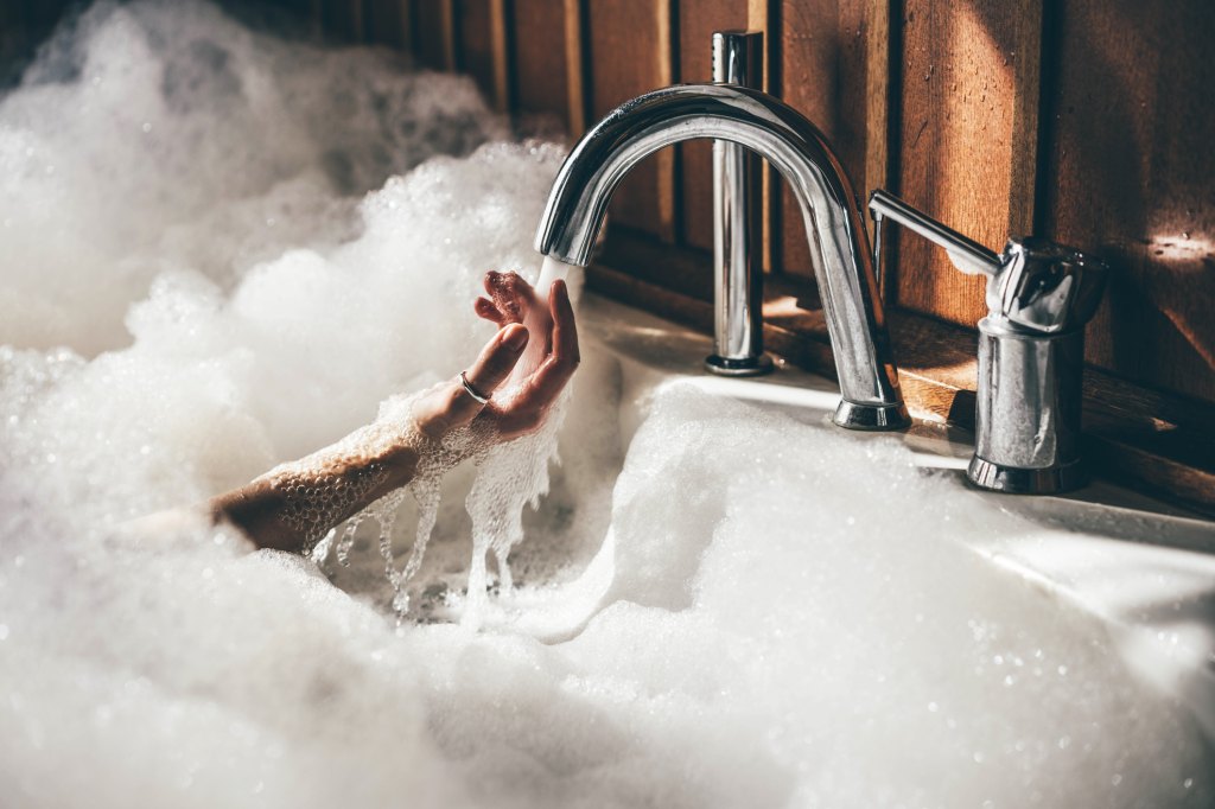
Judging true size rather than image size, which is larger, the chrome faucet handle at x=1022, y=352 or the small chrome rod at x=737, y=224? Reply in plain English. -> Setting the chrome faucet handle at x=1022, y=352 against the small chrome rod at x=737, y=224, the bigger one is the small chrome rod.
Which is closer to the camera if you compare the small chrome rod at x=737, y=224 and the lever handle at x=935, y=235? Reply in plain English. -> In the comparison between the small chrome rod at x=737, y=224 and the lever handle at x=935, y=235, the closer to the camera is the lever handle.
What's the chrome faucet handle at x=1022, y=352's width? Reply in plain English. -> The physical width of the chrome faucet handle at x=1022, y=352 comes out to 0.055 metres.
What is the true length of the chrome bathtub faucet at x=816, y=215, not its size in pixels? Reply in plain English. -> The real-world length of the chrome bathtub faucet at x=816, y=215 comes to approximately 0.230 metres.
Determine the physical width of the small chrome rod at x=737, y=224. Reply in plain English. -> The small chrome rod at x=737, y=224 is approximately 0.029 metres in width.
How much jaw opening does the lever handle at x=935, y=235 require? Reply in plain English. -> In reality, the lever handle at x=935, y=235 is 0.010 metres wide.
